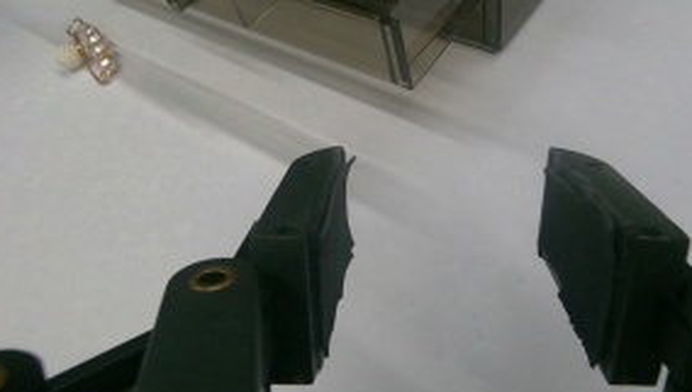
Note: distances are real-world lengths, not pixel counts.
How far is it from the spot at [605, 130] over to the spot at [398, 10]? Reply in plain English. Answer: Around 93 mm.
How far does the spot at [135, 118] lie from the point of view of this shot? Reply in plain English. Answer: About 246 mm.
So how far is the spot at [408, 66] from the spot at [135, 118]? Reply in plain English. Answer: approx 136 mm
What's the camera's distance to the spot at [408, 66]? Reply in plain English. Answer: That's 171 mm.
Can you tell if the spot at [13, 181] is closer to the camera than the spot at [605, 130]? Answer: no
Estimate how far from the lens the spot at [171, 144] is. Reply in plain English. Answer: 231 mm or so.
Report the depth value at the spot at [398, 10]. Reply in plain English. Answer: About 157 mm from the camera.
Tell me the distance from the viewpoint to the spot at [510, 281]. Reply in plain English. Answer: 163 mm from the camera.
